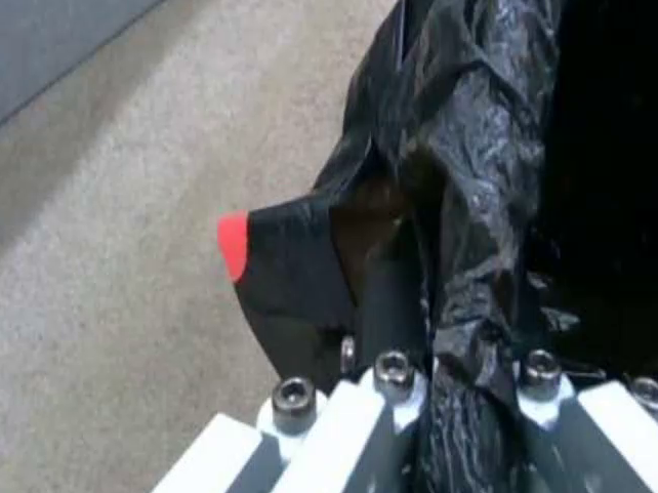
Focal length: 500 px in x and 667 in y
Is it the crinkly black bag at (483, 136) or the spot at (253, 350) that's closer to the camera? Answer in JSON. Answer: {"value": "crinkly black bag at (483, 136)"}
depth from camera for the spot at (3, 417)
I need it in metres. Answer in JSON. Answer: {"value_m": 0.415}
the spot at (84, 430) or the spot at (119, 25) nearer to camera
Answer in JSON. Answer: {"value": "spot at (84, 430)"}
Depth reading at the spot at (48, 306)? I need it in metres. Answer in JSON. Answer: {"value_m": 0.453}
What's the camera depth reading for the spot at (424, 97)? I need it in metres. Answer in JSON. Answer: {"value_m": 0.113}
